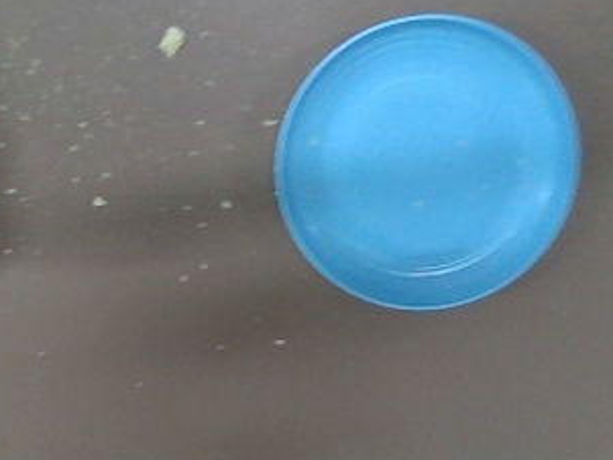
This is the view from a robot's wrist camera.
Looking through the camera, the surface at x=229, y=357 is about 581 millimetres away.
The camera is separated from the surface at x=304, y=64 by 523 millimetres.
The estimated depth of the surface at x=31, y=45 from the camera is 513 millimetres.
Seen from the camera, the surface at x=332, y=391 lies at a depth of 590 millimetres.
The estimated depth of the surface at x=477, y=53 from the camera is 513 millimetres.
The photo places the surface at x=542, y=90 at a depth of 516 millimetres.
